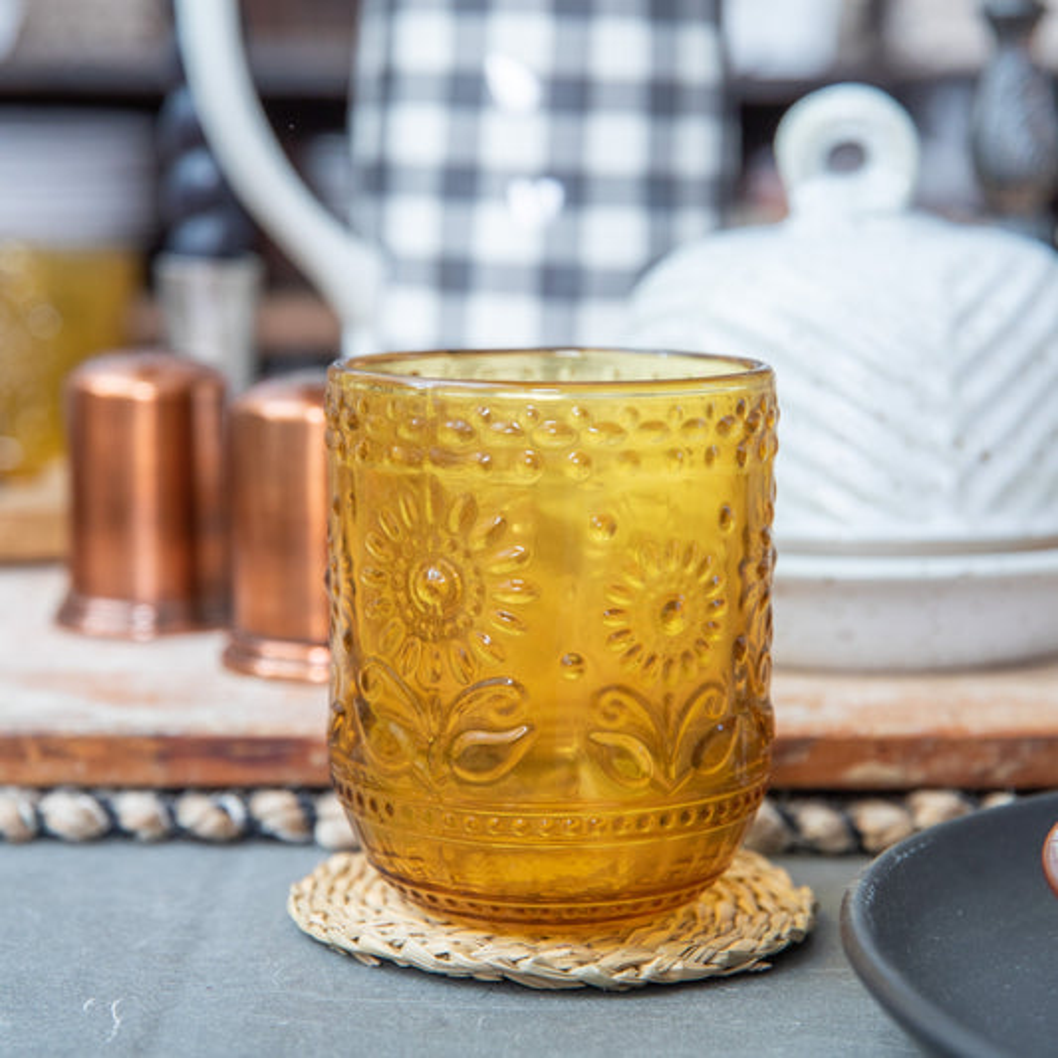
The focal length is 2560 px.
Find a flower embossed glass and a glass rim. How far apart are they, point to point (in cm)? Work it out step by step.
Flower embossed glass: at (550, 624), depth: about 44.2 cm
Glass rim: at (548, 352), depth: about 50.1 cm
Gap across the image: about 5.1 cm
Depth gap = 50.1 - 44.2 = 5.9 cm
Distance = sqrt(gap across the image^2 + depth gap^2) = sqrt(5.1^2 + 5.9^2) = 7.8 cm
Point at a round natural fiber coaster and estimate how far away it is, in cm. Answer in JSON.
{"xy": [558, 957], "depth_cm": 45.3}
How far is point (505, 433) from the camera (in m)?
0.440
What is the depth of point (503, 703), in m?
0.443
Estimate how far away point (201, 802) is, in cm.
54.5
